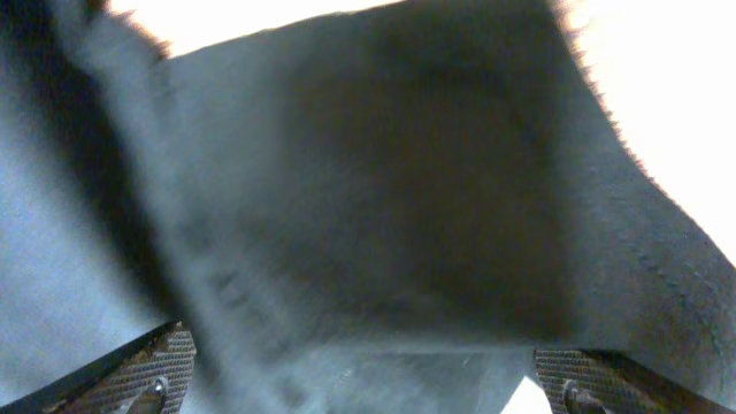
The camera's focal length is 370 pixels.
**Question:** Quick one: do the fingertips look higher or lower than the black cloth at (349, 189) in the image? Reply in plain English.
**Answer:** The fingertips are lower in the image.

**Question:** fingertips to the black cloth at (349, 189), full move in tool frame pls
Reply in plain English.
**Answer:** The TCP reaches the black cloth at (349, 189) after a tool-frame translation of 4 mm left, 31 mm up and 26 mm forward.

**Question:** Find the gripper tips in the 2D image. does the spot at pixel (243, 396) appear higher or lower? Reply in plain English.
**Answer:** In the 2D image, the spot at pixel (243, 396) appears lower than the gripper tips.

